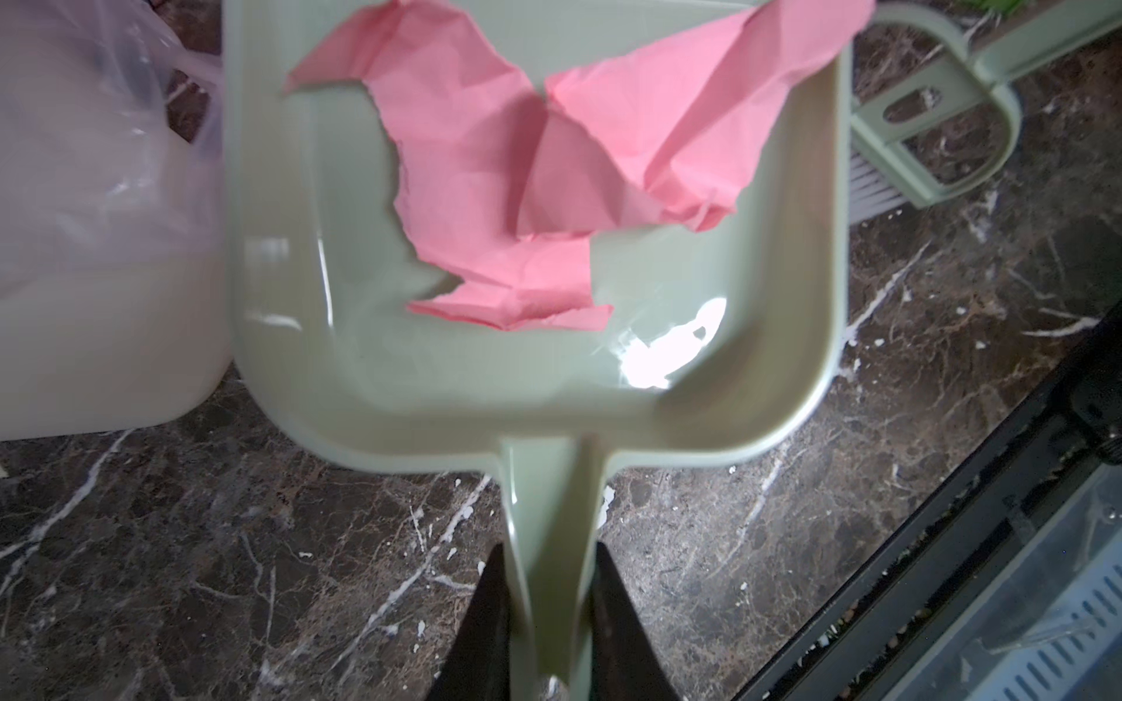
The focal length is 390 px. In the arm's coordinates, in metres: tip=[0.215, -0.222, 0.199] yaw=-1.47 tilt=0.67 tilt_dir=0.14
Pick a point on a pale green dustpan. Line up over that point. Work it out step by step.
Pale green dustpan: at (424, 375)
Spot straight below the gripper: (546, 567)
Gap right in the picture ≈ -0.028 m
Gap up in the picture ≈ 0.041 m
Picture right, in the arm's axes = (cos(yaw), sin(yaw)) = (cos(-1.47), sin(-1.47)) = (0.101, -0.995)
Picture up, in the arm's axes = (-sin(yaw), cos(yaw)) = (0.995, 0.101)
Move = gap right * picture right + gap up * picture up = -0.028 * (0.101, -0.995) + 0.041 * (0.995, 0.101) = (0.038, 0.032) m
Target = tip + move = (0.215, -0.222) + (0.038, 0.032) = (0.253, -0.190) m
Distance to move = sqrt(0.038^2 + 0.032^2) = 0.050 m
Lined up already (within 0.02 m)? 0.050 >= 0.02, so no
